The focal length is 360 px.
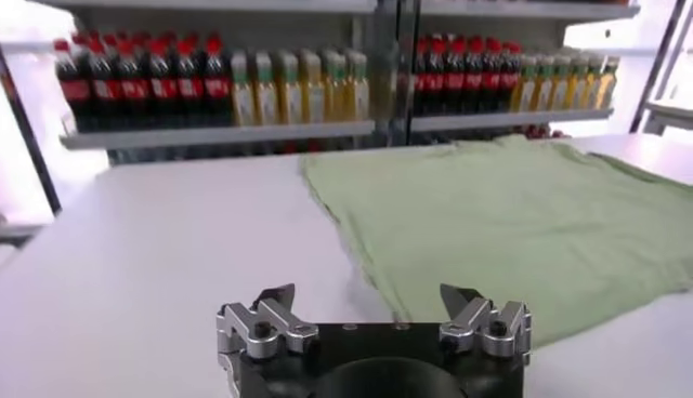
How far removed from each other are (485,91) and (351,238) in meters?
1.051

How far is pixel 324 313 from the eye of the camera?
1.020 ft

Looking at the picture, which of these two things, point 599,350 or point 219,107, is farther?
point 219,107

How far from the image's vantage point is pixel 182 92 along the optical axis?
3.264 feet

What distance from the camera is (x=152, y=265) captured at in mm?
364

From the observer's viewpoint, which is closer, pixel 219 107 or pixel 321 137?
pixel 219 107

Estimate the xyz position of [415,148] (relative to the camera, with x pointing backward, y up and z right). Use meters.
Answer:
(-0.688, 0.108, 0.132)

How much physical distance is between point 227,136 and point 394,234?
2.599 feet

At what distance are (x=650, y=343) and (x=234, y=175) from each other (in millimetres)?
535

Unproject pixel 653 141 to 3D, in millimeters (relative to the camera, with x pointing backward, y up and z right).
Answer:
(-806, 145, 699)

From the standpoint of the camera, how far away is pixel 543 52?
138.7cm

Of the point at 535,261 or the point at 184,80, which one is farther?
the point at 184,80

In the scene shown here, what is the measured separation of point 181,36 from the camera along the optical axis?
3.889 ft

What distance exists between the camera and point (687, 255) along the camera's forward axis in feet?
1.294

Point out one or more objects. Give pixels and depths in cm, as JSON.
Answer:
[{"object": "shirt", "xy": [509, 223], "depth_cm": 45.3}]

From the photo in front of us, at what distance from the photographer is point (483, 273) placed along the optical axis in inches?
13.87

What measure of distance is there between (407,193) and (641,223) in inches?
11.88

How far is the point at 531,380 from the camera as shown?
0.248 m
